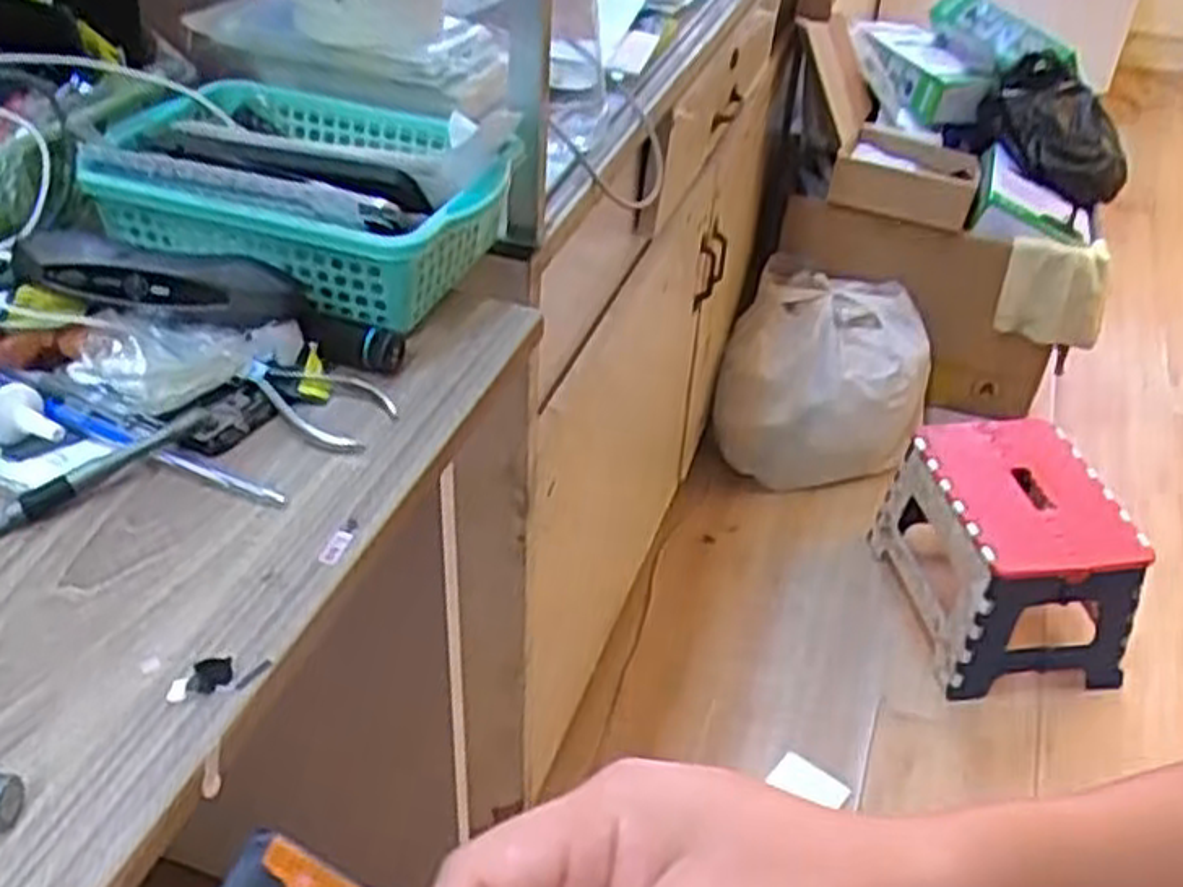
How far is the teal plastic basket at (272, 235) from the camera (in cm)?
67.2
